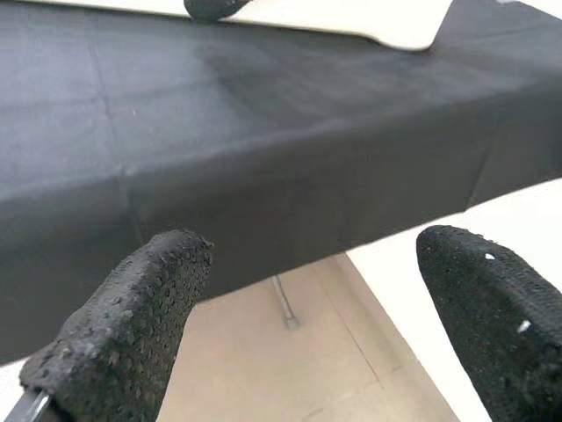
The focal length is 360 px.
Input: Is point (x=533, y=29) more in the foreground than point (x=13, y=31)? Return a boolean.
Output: false
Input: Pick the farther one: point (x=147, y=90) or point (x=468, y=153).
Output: point (x=468, y=153)
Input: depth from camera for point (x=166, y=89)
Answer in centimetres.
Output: 24.5 cm
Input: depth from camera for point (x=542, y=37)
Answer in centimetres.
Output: 36.9 cm
